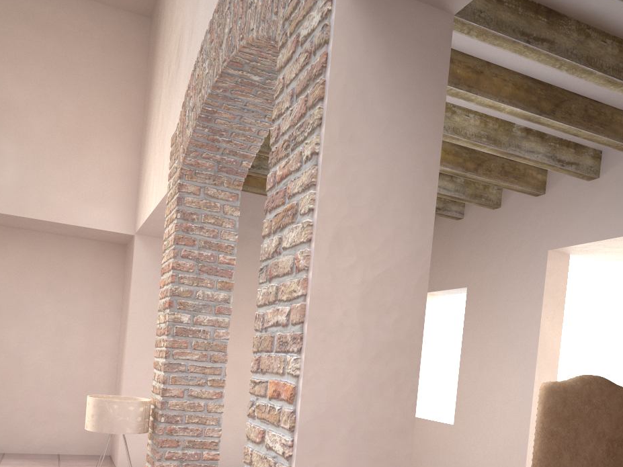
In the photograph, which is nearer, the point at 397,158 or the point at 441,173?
the point at 397,158

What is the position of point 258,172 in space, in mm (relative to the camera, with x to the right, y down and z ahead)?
(-438, -482, 5356)

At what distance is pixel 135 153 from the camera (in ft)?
20.3

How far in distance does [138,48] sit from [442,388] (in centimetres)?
653

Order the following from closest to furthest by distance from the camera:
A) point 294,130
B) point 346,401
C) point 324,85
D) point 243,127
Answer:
point 346,401, point 324,85, point 294,130, point 243,127

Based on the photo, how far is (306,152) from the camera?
6.17ft

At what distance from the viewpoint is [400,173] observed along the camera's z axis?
6.20 feet

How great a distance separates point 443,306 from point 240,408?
483 centimetres

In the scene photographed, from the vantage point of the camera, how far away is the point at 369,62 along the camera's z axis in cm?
190

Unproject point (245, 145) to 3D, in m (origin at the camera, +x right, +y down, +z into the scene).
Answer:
(-0.38, -0.49, 3.77)

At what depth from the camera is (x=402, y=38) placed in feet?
6.42

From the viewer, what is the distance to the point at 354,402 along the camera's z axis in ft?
5.63

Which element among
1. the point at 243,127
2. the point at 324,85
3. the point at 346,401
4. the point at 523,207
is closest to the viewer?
the point at 346,401

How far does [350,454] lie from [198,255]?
2.38m

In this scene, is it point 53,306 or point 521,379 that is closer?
point 521,379

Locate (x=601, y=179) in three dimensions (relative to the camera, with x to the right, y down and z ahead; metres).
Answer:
(2.11, -0.38, 4.63)

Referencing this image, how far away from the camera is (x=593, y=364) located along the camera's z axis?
7.75 meters

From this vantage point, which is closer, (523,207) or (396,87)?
(396,87)

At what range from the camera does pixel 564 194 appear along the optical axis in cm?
494

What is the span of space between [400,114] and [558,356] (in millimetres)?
3671

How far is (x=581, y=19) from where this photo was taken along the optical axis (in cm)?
321

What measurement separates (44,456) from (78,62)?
3727 mm

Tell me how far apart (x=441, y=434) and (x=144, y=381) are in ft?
9.63
